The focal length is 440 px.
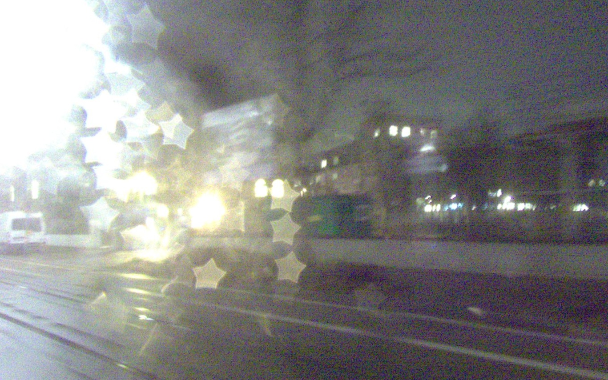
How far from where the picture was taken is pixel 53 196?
49890mm

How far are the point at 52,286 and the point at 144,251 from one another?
15.6 metres

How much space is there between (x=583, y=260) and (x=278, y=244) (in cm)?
1052

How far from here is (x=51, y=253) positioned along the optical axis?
27.9 m

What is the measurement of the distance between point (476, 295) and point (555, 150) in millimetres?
13016

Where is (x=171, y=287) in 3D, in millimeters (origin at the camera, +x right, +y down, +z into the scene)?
(-3429, 2449, 11326)

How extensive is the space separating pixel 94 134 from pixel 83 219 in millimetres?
36548

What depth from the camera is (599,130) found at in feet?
50.1

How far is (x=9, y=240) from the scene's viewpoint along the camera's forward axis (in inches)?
999

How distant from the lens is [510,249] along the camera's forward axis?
38.9 ft

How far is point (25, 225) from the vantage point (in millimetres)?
25466

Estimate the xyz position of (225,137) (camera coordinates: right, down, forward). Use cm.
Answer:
(-369, -241, 2112)

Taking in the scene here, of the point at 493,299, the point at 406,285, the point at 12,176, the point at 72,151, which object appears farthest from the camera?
the point at 72,151

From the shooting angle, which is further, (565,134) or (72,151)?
(72,151)

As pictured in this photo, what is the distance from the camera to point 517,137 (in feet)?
55.5

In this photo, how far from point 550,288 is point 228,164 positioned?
14.8m

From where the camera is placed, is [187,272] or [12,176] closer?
[187,272]

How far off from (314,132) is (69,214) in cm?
3692

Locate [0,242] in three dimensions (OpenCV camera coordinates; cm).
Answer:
(-1779, 303, 2597)

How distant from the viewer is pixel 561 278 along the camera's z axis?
10938 mm

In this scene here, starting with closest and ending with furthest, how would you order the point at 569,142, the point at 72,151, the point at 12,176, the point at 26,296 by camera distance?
1. the point at 26,296
2. the point at 569,142
3. the point at 12,176
4. the point at 72,151

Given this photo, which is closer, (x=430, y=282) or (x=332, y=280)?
(x=332, y=280)

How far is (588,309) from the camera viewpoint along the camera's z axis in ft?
25.0
